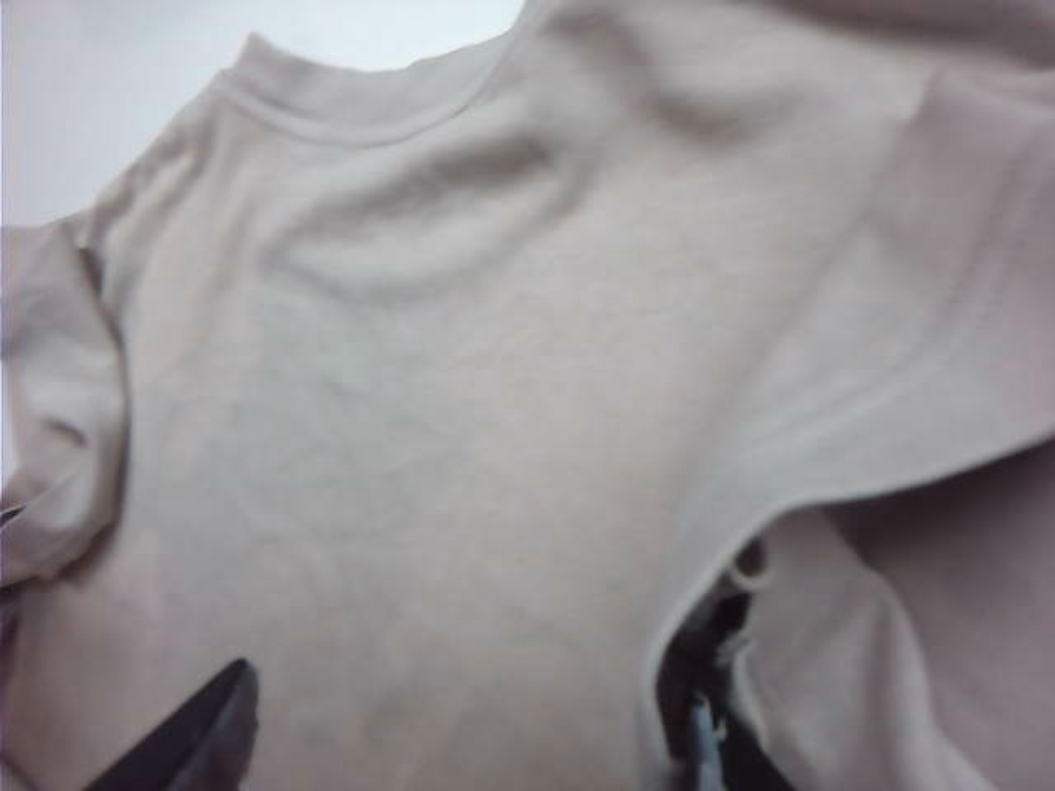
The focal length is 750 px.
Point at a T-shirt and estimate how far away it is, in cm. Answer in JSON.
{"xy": [431, 366], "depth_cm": 22.6}
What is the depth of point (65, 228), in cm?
37.0
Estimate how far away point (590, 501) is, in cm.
18.5
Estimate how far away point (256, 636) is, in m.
0.264
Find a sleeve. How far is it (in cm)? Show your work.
Position in the image: (63, 371)
Edges: (62, 564), (64, 221)
Size in pixels = sqrt((64 - 62)**2 + (564 - 221)**2) = 343 px
Real size ~ 16.5 cm
Depth = focal length * real size / size in pixels = 750 * 16.5 / 343 = 36.1 cm
